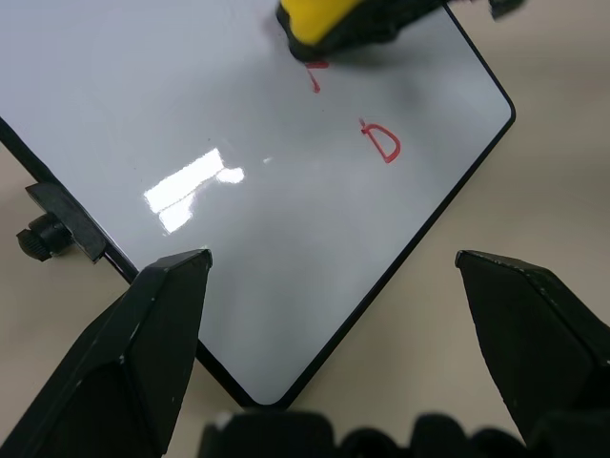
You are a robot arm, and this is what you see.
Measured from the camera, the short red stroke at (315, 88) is 16.7 cm away.
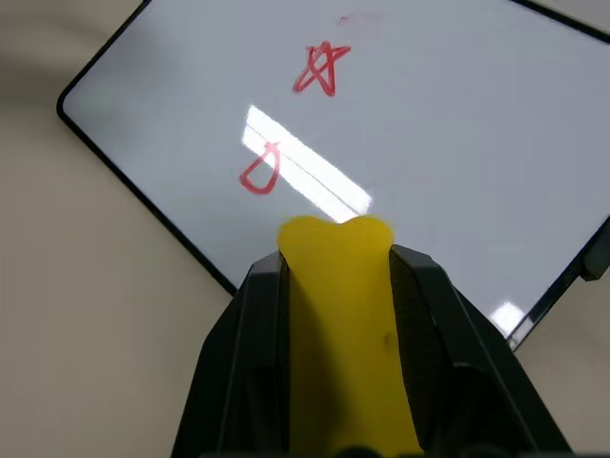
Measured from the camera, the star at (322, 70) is 16.6 cm away.
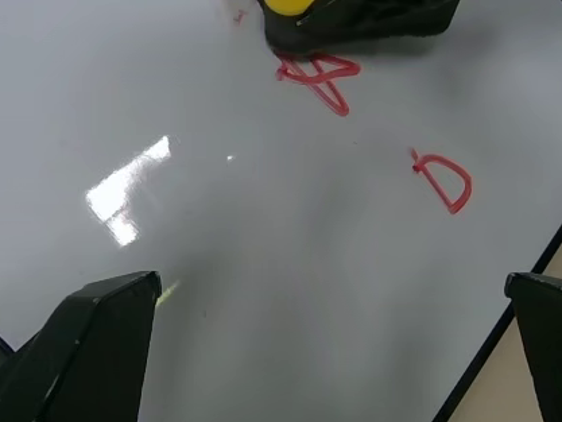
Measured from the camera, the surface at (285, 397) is 12.9 cm away.
